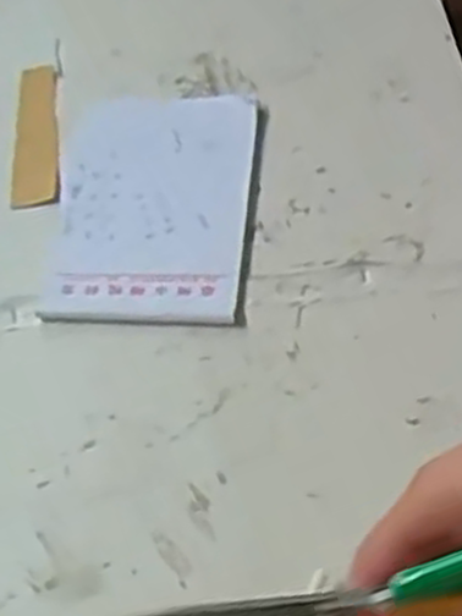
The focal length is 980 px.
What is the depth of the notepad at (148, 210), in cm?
76.1
